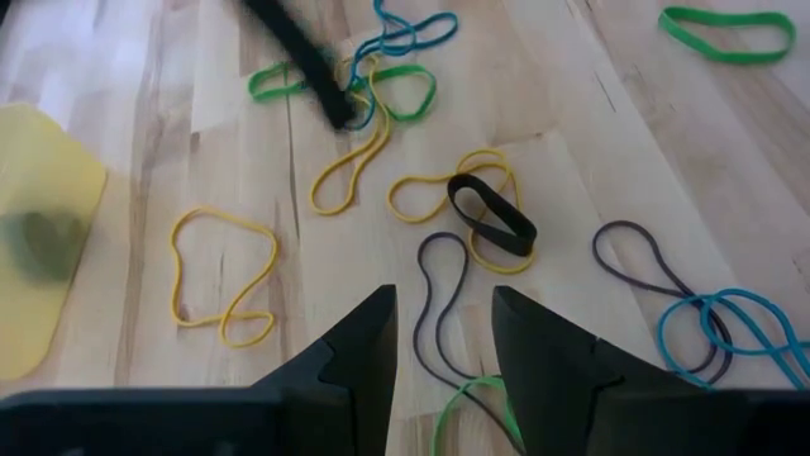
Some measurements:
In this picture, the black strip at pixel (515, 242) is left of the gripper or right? right
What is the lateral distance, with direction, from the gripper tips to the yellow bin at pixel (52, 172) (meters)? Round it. 0.26m to the left
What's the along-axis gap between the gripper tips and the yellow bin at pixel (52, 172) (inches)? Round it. 7in
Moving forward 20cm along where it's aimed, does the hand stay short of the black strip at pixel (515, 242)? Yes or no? no
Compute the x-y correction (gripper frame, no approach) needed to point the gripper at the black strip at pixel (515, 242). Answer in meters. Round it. 0.04m to the right and 0.02m down
